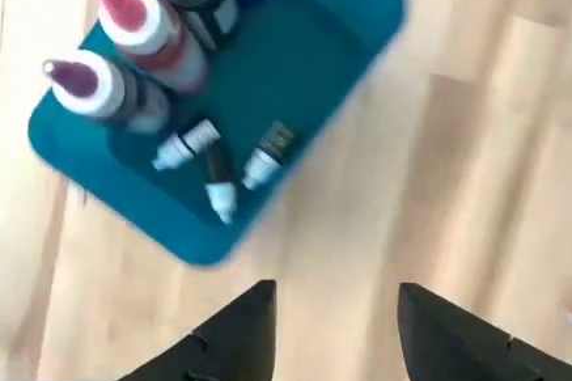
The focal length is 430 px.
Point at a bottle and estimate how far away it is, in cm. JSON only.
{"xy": [148, 32], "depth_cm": 19.4}
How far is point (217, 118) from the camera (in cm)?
29.0
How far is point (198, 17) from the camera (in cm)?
22.4
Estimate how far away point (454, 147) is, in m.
0.30
